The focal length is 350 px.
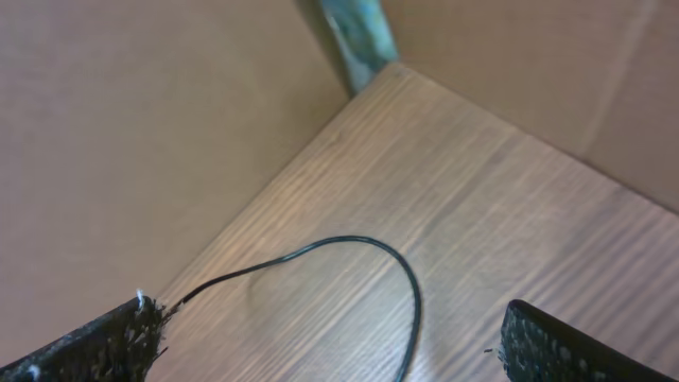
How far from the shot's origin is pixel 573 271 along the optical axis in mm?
249

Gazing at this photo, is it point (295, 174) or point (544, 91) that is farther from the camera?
point (295, 174)

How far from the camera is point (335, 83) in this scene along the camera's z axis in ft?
1.234

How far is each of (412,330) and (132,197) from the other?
268 mm

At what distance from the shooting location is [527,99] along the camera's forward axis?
0.861 ft

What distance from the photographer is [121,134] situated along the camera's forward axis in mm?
270

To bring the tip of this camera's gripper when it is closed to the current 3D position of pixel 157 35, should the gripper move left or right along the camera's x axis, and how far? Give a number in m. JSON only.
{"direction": "left", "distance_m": 0.128}

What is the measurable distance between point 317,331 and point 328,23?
28.5 centimetres

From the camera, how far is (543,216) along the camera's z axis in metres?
0.271

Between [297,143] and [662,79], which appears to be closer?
[662,79]

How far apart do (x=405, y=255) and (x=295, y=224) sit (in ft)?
0.397

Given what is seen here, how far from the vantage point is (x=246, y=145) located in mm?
351

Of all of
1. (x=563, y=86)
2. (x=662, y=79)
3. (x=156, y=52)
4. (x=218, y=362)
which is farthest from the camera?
(x=218, y=362)

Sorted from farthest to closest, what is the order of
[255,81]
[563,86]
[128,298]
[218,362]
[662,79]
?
[128,298] → [218,362] → [255,81] → [563,86] → [662,79]

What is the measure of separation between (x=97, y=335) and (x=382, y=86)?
36.2 cm

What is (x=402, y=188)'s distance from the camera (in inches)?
12.93

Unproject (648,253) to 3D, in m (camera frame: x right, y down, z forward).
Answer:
(0.216, 0.044, 0.236)

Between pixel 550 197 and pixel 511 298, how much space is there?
8.7 centimetres

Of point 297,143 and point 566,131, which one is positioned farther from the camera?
point 297,143

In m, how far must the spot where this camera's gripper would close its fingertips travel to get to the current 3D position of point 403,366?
0.210

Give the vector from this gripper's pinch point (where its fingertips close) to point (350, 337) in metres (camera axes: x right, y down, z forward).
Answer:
(0.012, 0.092, 0.199)

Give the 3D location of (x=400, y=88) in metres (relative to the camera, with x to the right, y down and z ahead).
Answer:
(0.070, -0.109, 0.374)

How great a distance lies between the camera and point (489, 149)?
1.016ft

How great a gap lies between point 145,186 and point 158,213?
1.46 inches

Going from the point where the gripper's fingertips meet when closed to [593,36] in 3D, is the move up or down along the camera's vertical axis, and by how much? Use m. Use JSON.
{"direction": "up", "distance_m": 0.115}

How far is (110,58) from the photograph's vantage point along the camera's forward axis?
23.5cm

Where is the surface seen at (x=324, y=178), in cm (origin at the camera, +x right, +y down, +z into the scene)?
(-1.3, -1.1, 36.9)
